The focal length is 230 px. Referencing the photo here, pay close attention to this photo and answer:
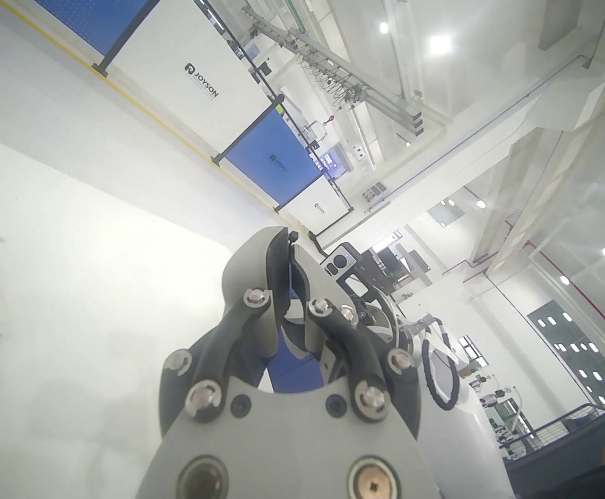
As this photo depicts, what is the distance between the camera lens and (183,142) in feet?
8.61

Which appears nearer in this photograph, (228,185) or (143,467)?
(143,467)

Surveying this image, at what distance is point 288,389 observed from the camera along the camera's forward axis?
1.813 ft

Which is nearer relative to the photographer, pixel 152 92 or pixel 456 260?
pixel 152 92

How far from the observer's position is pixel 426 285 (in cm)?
649.9

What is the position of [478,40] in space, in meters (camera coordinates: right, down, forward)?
(2.845, -3.220, 3.093)

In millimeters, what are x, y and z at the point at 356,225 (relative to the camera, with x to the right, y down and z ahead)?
(1260, -487, 4545)

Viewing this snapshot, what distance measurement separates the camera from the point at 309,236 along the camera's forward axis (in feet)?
16.36

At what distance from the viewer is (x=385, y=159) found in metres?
5.07

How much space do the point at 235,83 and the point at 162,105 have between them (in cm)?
87.3

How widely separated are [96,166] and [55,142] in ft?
0.76

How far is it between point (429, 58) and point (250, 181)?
387.0 centimetres

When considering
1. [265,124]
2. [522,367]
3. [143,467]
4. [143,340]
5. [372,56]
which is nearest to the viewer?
[143,467]

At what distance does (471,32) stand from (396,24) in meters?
1.15

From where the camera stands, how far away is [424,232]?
6450 mm

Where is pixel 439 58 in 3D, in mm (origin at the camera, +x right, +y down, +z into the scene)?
(2537, -3325, 3671)

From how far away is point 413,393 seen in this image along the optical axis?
0.07 metres

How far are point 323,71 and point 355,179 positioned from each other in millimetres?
2329

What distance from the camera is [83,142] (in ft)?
4.54

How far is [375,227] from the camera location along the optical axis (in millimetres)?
4310

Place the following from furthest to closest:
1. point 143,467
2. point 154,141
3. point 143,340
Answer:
1. point 154,141
2. point 143,340
3. point 143,467

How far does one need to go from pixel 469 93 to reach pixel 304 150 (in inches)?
129.32

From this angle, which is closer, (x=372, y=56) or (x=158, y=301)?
(x=158, y=301)
